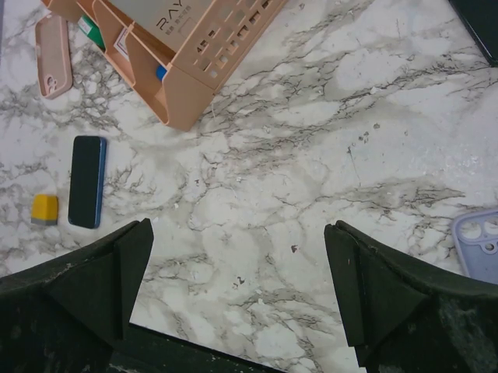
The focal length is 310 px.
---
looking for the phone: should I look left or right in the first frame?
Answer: Left.
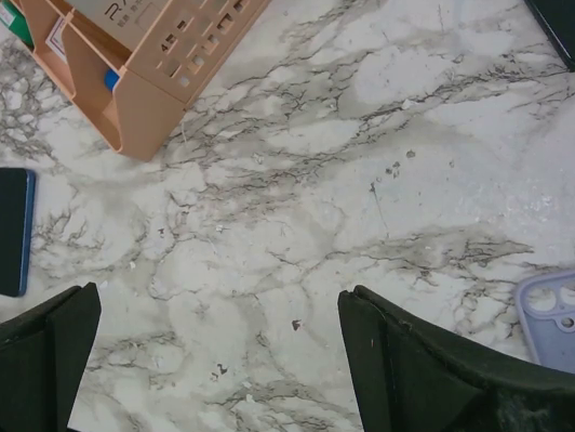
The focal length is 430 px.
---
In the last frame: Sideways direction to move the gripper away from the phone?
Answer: Right.
